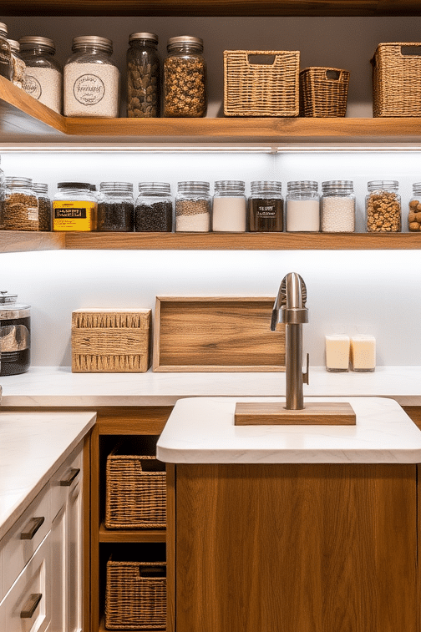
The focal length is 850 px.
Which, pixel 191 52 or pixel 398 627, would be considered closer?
pixel 398 627

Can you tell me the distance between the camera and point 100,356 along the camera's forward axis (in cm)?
324

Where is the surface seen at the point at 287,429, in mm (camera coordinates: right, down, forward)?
(184, 267, 2018)

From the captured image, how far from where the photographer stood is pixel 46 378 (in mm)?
3191

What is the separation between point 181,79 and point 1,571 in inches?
72.6

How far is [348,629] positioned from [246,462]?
0.43 m

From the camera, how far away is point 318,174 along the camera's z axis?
3.30 m

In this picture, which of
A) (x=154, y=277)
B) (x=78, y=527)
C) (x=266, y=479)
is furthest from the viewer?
(x=154, y=277)

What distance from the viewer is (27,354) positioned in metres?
3.39

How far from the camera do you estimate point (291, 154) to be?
10.8 ft

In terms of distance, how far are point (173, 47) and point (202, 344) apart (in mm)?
1121

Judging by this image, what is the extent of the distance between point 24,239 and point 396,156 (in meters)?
1.48

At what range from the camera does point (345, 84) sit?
119 inches

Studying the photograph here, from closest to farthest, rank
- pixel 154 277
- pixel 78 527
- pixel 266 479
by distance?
pixel 266 479
pixel 78 527
pixel 154 277

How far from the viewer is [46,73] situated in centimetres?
300

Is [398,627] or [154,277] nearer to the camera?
[398,627]

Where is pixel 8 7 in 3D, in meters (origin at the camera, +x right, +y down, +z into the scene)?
(-0.75, -1.15, 3.16)

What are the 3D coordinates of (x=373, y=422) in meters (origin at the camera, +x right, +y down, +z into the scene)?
(0.40, 0.26, 2.09)

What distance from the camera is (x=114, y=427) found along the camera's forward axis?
281cm

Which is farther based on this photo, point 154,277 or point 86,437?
point 154,277

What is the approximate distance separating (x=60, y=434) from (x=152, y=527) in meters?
0.49

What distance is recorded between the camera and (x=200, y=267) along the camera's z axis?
132 inches

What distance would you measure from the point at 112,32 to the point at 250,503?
2.13 meters
